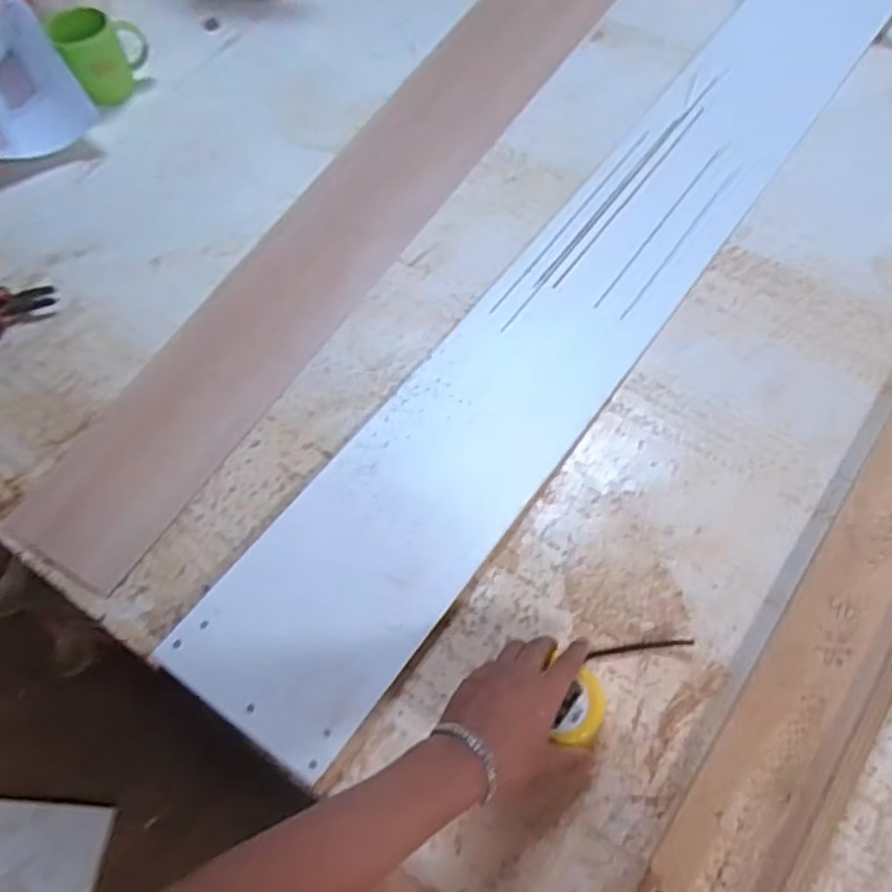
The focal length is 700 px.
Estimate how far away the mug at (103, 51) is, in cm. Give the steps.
Edge pixels: (63, 10), (126, 102)
Actual size ≈ 15.4 cm
Size in pixels = √((126 − 63)² + (102 − 10)²) = 112 px
Distance = focal length × actual size ÷ size in pixels = 700 × 15.4 ÷ 112 = 96.2 cm
